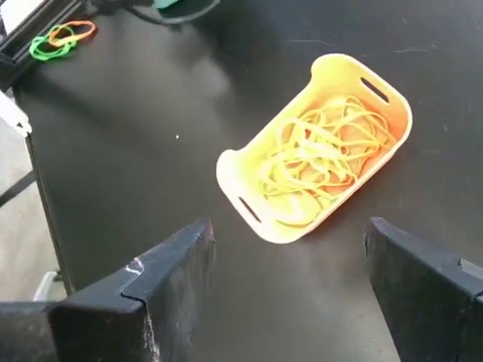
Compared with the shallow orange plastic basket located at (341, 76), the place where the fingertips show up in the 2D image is lower.
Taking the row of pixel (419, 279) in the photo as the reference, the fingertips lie above it.
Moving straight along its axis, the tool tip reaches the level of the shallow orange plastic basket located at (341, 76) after 8.5 inches.
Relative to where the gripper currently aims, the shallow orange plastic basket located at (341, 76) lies 2.4 inches right and 1.6 inches up.
